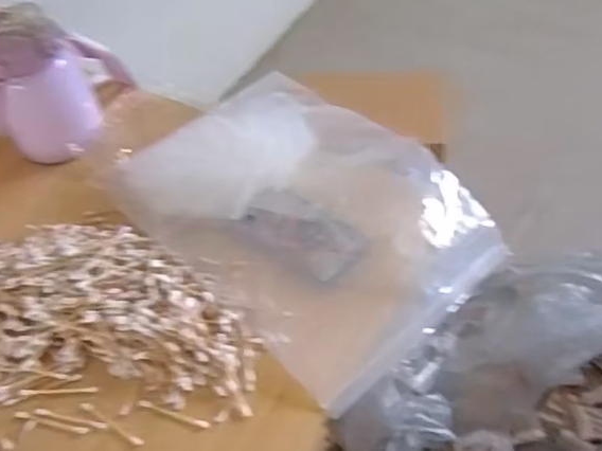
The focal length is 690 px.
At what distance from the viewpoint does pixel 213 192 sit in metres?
0.732

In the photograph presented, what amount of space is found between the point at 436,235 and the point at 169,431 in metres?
0.321

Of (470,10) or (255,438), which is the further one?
(470,10)

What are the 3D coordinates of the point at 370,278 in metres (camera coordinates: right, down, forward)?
(0.068, 0.053, 0.679)

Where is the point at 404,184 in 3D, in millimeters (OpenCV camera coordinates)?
(111, -44, 744)

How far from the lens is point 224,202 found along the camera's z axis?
28.54 inches

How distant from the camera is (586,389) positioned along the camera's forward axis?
42.08 inches

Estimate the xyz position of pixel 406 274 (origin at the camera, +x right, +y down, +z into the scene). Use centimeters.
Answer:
(10.4, 4.9, 67.9)

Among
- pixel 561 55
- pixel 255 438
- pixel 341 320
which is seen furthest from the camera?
pixel 561 55

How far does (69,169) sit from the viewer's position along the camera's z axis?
2.684 feet

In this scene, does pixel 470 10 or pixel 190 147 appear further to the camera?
pixel 470 10

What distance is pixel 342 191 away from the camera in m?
0.741

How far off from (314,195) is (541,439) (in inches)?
22.45

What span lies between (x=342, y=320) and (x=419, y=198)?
6.61 inches

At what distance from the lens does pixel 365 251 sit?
2.277 ft

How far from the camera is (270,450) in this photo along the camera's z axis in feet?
1.888

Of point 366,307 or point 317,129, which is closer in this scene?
point 366,307

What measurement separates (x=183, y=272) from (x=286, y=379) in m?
0.151

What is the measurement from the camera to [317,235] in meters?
0.689

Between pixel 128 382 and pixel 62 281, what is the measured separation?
4.72 inches

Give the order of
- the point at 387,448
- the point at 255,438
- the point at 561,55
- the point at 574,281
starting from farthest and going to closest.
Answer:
the point at 561,55, the point at 574,281, the point at 387,448, the point at 255,438

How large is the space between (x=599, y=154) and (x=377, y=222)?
3.852ft

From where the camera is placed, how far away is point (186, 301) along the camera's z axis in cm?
64.0
